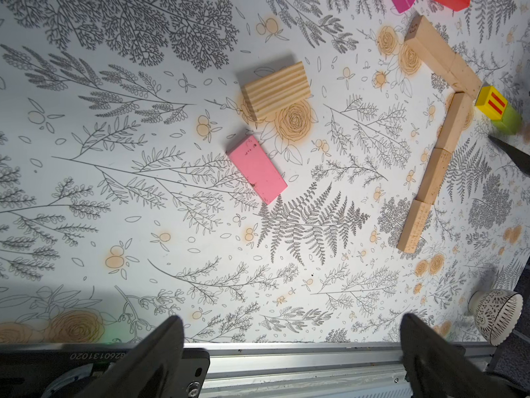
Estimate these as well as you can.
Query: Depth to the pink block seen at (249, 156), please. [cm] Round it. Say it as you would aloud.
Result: Twenty centimetres
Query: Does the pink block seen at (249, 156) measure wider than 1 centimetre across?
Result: Yes
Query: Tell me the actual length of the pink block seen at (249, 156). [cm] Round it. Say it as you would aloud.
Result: Six centimetres
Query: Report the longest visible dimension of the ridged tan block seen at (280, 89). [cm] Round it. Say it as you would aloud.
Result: Six centimetres
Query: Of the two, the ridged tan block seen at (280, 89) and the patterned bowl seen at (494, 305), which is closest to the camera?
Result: The ridged tan block
